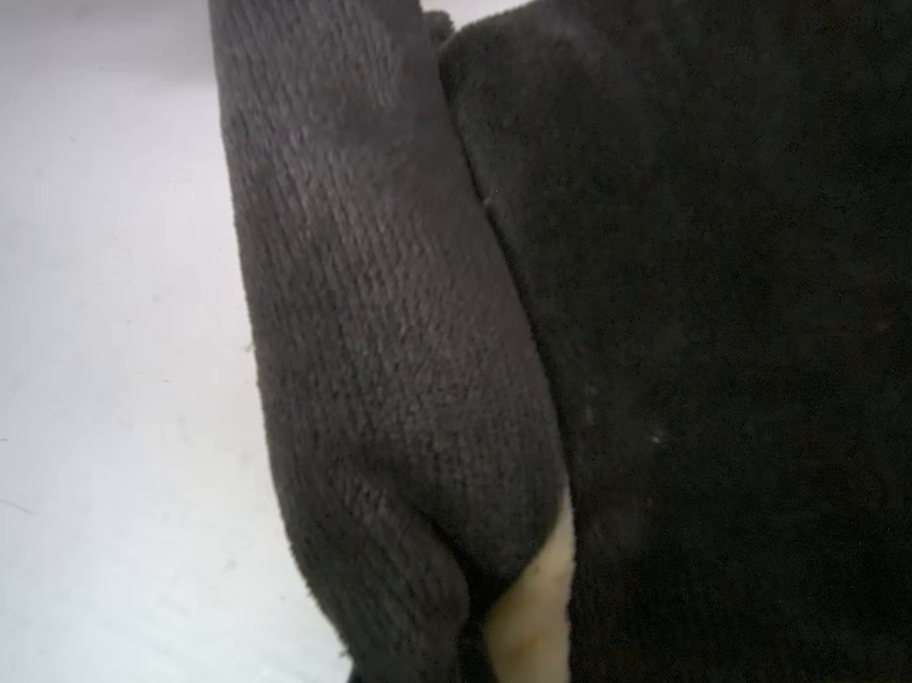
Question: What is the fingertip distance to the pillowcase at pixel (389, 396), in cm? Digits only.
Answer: 5.1

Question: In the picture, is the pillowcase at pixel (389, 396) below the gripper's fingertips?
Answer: no

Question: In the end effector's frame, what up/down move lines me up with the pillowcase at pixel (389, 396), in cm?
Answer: up: 5.0

